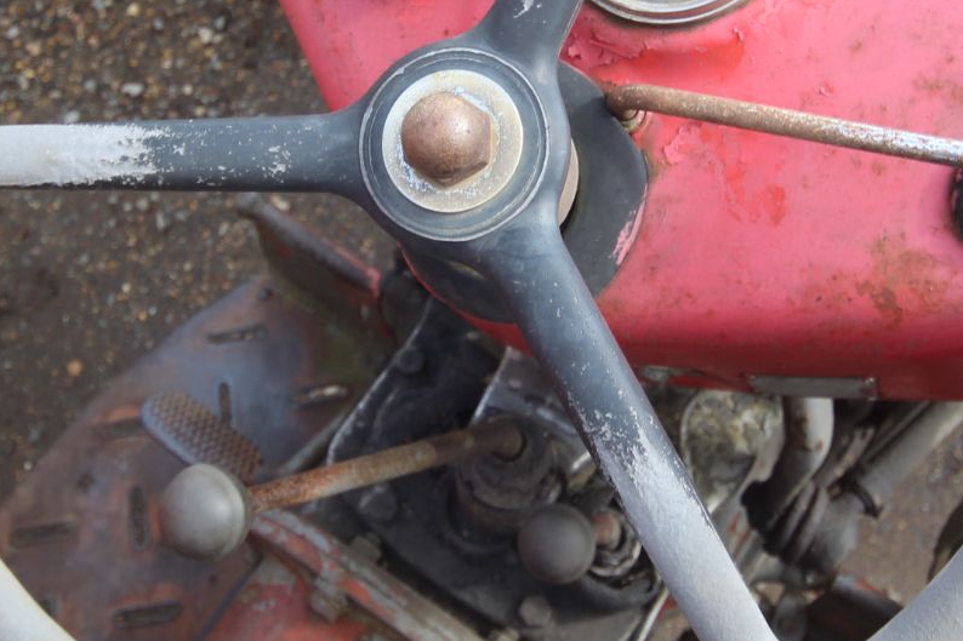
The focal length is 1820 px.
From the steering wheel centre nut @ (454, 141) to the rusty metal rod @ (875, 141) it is 5in.
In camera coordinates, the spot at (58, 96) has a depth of 48in.
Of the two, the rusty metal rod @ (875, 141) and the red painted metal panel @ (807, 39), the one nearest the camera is the rusty metal rod.
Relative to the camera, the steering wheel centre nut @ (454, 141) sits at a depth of 21in.
